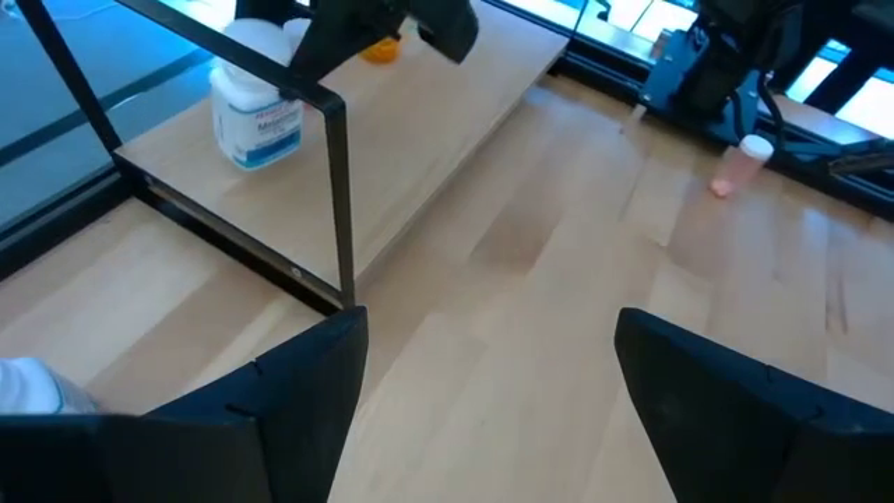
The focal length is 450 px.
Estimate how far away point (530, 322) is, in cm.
33.4
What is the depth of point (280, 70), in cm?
17.2
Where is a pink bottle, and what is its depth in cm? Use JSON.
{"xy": [743, 161], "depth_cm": 42.1}
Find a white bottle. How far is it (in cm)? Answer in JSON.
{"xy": [259, 119], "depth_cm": 27.8}
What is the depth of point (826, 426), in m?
0.057
